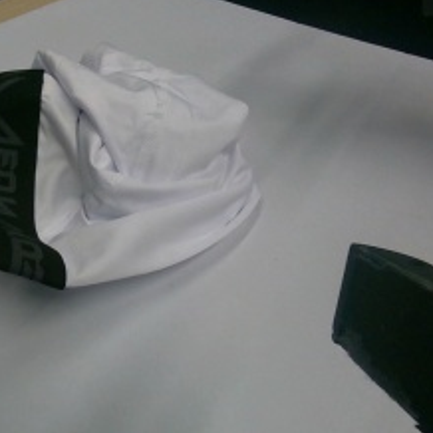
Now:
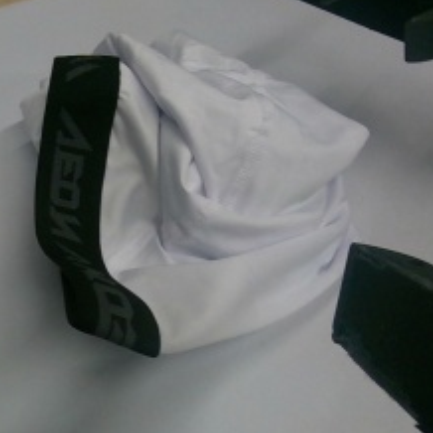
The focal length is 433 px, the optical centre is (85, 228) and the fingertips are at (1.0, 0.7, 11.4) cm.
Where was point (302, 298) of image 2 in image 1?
[204, 245]
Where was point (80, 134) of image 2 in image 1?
[13, 133]
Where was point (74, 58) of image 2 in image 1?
[5, 74]
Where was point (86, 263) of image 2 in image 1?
[18, 230]
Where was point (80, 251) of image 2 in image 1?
[14, 223]
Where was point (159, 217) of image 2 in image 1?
[82, 193]
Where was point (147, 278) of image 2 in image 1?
[68, 237]
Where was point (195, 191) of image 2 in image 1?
[106, 168]
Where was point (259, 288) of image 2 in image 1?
[159, 237]
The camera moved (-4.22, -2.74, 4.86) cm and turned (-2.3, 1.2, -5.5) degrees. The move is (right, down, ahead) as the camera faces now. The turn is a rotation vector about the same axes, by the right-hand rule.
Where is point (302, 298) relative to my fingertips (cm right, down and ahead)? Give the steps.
Same point in image 1: (204, 245)
Lens distortion: small
With the camera's turn undone = (204, 245) rotated by (2.3, -1.2, 5.5) degrees = (193, 238)
Shift in x = 193 - 302 = -109 px
Pixels from centre = 193 - 85 = 108 px
Depth = (focal length * move right - pixels from centre * move ahead) / shift = (433 * (-4.22) - 108 * 4.86) / (-109) = (-1827.26 - 524.88) / (-109) = -2352.14 / (-109) = 21.6 cm
Right of the camera = (x - centre x) * depth / focal length = (302 - 85) * 21.6 / 433 = 10.8 cm
Down from the camera = (y - centre y) * depth / focal length = (298 - 228) * 21.6 / 433 = 3.5 cm
From the fingertips = (right, down, depth) - fingertips = (10.8, 3.5, 21.6) - (1.0, 0.7, 11.4) = (9.8, 2.8, 10.2) cm
Between the fingers? no
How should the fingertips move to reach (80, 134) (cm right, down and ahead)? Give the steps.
Same point in image 1: (13, 133)
Lens distortion: small
With the camera's turn undone = (13, 133) rotated by (2.3, -1.2, 5.5) degrees = (13, 107)
Shift in x = 13 - 80 = -67 px
Pixels from centre = 13 - 85 = -72 px
Depth = (focal length * move right - pixels from centre * move ahead) / shift = (433 * (-4.22) - (-72) * 4.86) / (-67) = (-1827.26 - (-349.92)) / (-67) = -1477.34 / (-67) = 22.0 cm
Right of the camera = (x - centre x) * depth / focal length = (80 - 85) * 22.0 / 433 = -0.3 cm
Down from the camera = (y - centre y) * depth / focal length = (134 - 228) * 22.0 / 433 = -4.8 cm
From the fingertips = (right, down, depth) - fingertips = (-0.3, -4.8, 22.0) - (1.0, 0.7, 11.4) = (-1.3, -5.5, 10.6) cm
Between the fingers? no
